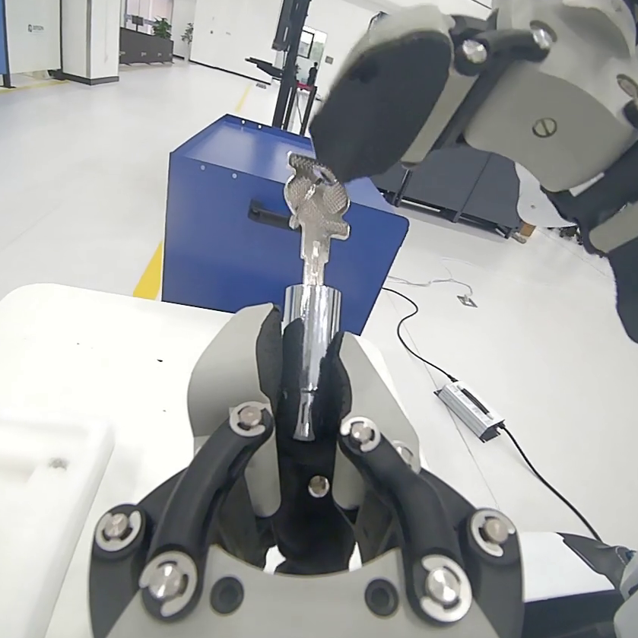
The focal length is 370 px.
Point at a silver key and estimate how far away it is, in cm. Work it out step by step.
Pixel: (315, 198)
Edges: (290, 219), (342, 219)
Apparent span = 342 - 290 = 52 px
Physical span ~ 1.9 cm
Distance = focal length * physical span / apparent span = 370 * 1.9 / 52 = 13.5 cm
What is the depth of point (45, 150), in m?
2.602
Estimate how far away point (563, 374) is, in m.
2.173
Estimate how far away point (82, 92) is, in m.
4.493
